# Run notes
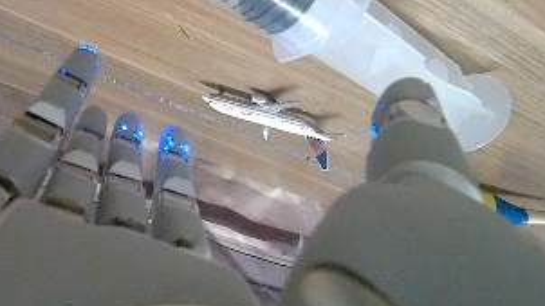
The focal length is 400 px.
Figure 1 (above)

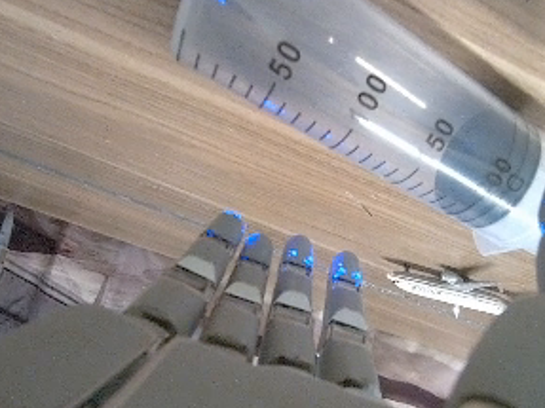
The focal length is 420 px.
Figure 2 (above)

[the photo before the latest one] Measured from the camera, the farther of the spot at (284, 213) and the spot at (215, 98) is the spot at (284, 213).
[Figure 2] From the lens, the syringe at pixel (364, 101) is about 6 inches away.
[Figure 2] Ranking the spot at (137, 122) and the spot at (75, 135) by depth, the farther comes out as the spot at (75, 135).
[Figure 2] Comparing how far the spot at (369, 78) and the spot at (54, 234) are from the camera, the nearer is the spot at (369, 78).
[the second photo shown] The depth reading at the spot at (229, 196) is 15 inches.
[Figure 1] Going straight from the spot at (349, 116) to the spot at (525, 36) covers 7 inches.
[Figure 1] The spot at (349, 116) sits 17 inches from the camera.
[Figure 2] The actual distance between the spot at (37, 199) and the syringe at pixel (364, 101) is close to 24 inches.
